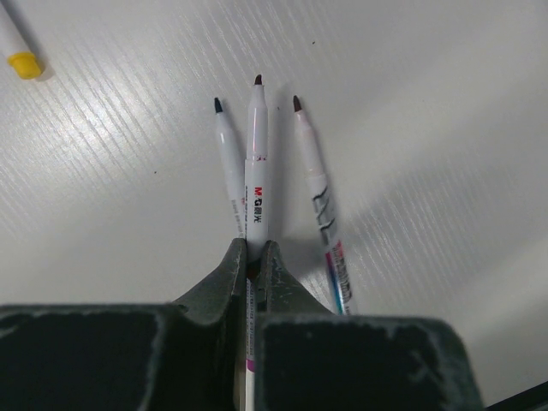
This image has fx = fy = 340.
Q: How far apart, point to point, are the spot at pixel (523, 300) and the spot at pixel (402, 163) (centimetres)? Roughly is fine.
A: about 10 cm
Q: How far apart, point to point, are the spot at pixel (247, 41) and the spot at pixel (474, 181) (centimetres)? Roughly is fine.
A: about 12 cm
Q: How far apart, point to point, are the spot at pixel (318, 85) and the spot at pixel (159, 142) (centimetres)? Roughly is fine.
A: about 8 cm
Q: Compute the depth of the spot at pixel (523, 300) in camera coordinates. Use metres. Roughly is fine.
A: about 0.17 m
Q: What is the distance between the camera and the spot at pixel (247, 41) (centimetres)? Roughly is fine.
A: about 14 cm
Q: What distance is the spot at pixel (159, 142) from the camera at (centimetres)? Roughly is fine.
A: about 15 cm
